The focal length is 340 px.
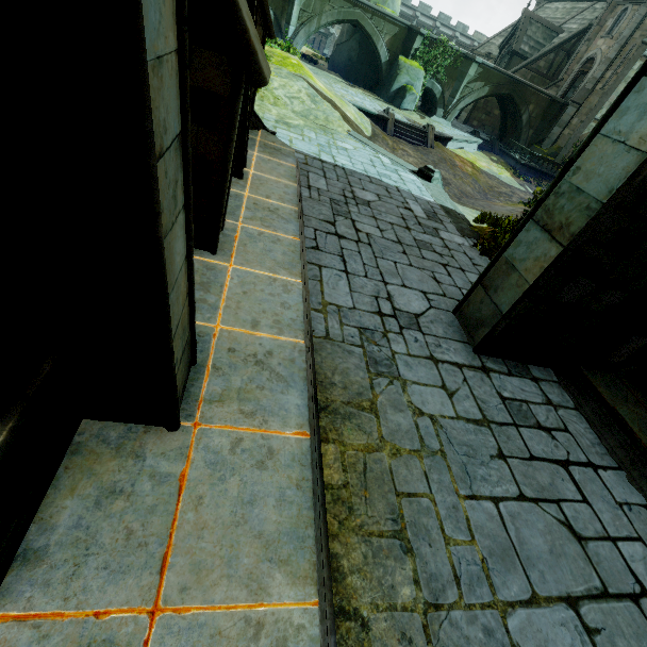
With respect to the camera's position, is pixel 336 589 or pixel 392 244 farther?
pixel 392 244

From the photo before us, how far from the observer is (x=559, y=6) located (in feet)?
127

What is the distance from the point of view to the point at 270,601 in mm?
2055

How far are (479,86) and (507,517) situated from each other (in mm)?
35401

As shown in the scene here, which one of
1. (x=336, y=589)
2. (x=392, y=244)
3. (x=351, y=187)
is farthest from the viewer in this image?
(x=351, y=187)

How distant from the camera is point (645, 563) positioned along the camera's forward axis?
3519mm

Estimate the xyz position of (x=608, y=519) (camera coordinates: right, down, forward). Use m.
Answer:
(3.14, 2.16, 3.77)

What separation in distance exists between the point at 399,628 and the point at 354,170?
10292 millimetres

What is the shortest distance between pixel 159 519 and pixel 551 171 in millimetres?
38405

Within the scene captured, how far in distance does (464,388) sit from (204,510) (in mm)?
3528

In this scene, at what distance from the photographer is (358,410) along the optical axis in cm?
370

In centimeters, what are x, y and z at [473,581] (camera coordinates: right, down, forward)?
(123, 212, 282)

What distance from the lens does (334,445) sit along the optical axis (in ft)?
10.8

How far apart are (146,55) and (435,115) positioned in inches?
1383

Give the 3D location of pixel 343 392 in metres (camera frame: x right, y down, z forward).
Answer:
(0.22, 0.76, 3.82)

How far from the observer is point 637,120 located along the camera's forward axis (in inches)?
142

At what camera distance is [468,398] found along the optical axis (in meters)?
4.44

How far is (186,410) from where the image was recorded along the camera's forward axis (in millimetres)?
2740

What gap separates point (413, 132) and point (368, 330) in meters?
22.1

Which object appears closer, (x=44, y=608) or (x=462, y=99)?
(x=44, y=608)

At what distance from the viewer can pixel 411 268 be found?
6659mm

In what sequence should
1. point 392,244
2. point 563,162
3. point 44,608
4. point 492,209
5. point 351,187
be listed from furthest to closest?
point 563,162, point 492,209, point 351,187, point 392,244, point 44,608

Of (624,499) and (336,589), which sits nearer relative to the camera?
(336,589)
